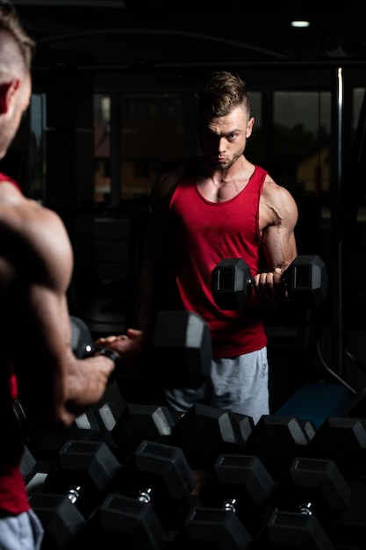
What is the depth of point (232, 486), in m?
2.12
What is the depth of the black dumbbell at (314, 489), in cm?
207.6
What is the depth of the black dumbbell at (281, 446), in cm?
232.6
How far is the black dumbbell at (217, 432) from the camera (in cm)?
237.5
